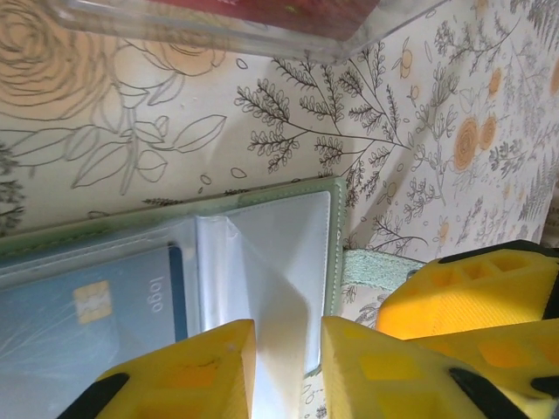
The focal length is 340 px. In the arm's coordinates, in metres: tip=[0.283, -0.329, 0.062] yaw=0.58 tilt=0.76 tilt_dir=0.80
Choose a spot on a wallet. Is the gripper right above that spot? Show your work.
Wallet: pixel (100, 292)
Where the gripper would land: (216, 285)
Offset right in the picture ≈ -0.036 m
Offset up in the picture ≈ 0.013 m (as if seen from straight overhead; perspective puts the point's pixel below the landing spot)
Picture right, in the arm's axes = (cos(yaw), sin(yaw)) = (cos(0.58), sin(0.58)) = (0.836, 0.548)
Picture up, in the arm's axes = (-sin(yaw), cos(yaw)) = (-0.548, 0.836)
Move = offset right × picture right + offset up × picture up = -0.036 × (0.836, 0.548) + 0.013 × (-0.548, 0.836) = (-0.037, -0.009) m
New position = tip + move = (0.283, -0.329) + (-0.037, -0.009) = (0.246, -0.338) m
Distance to move = √((-0.037)² + (-0.009)²) = 0.038 m
Lined up (within 0.02 m)? 0.038 ≥ 0.02, so no
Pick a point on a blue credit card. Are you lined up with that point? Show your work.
Blue credit card: pixel (76, 323)
Where the gripper would land: (216, 285)
Offset right in the picture ≈ -0.043 m
Offset up in the picture ≈ 0.007 m (as if seen from straight overhead; perspective puts the point's pixel below the landing spot)
Picture right, in the arm's axes = (cos(yaw), sin(yaw)) = (cos(0.58), sin(0.58)) = (0.836, 0.548)
Picture up, in the arm's axes = (-sin(yaw), cos(yaw)) = (-0.548, 0.836)
Move = offset right × picture right + offset up × picture up = -0.043 × (0.836, 0.548) + 0.007 × (-0.548, 0.836) = (-0.040, -0.018) m
New position = tip + move = (0.283, -0.329) + (-0.040, -0.018) = (0.243, -0.347) m
Distance to move = √((-0.040)² + (-0.018)²) = 0.044 m
Lined up (within 0.02 m)? 0.044 ≥ 0.02, so no
